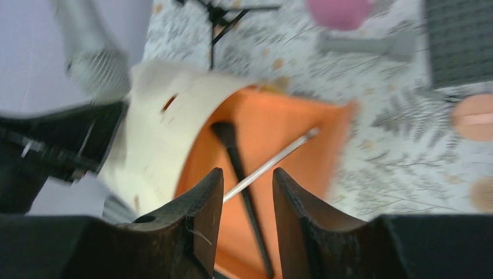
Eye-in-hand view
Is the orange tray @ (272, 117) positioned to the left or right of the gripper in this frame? right
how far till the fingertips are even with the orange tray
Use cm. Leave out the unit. 10.9
